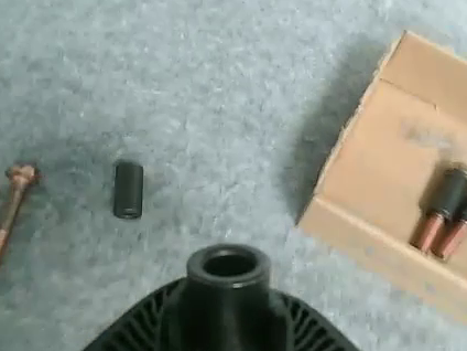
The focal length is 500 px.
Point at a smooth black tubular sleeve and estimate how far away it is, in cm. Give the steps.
Position in the image: (128, 171)
Edge pixels: (128, 161), (128, 219)
Span in the image = 219 - 161 = 58 px
Actual span: about 3.8 cm
Distance from the camera = focal length * actual span / span in the image = 500 * 3.8 / 58 = 32.8 cm
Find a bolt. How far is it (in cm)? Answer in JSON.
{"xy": [23, 174], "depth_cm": 31.5}
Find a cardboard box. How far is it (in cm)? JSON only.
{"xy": [432, 110], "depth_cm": 38.9}
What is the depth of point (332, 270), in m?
0.326
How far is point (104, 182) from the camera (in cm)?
32.8
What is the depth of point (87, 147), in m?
0.336
